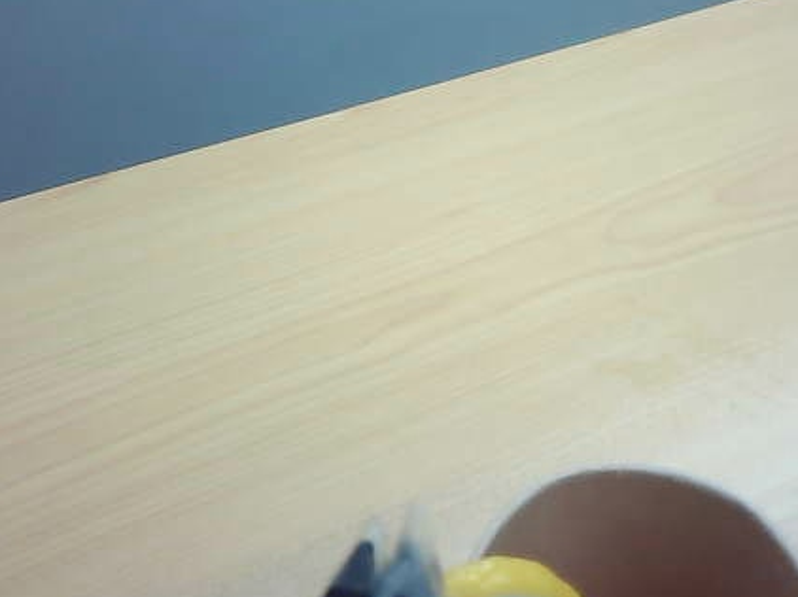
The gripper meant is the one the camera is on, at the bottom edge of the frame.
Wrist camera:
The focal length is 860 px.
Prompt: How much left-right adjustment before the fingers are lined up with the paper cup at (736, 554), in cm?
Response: right 7.0

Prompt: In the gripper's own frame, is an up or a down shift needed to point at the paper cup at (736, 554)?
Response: down

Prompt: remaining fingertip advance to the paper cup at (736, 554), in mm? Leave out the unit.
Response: 73

